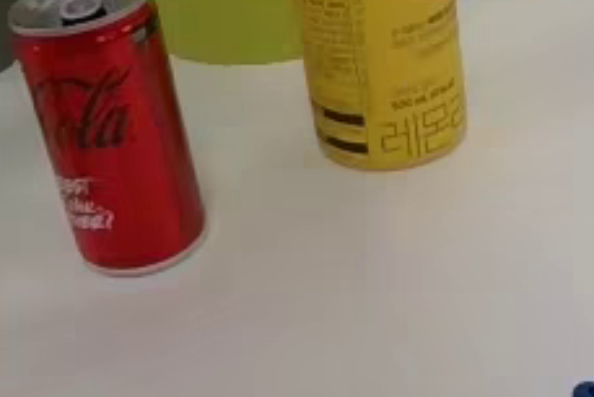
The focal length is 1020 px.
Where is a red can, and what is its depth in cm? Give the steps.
Location: (97, 71)
Endpoints: (48, 139), (176, 107)
Span in pixels = √((176 - 48)² + (139 - 107)²) = 132 px
Actual span ≈ 4.8 cm
Depth = focal length · actual span / span in pixels = 1020 · 4.8 / 132 = 37.1 cm
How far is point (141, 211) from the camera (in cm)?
37.6
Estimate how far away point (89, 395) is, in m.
0.336
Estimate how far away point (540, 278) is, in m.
0.342
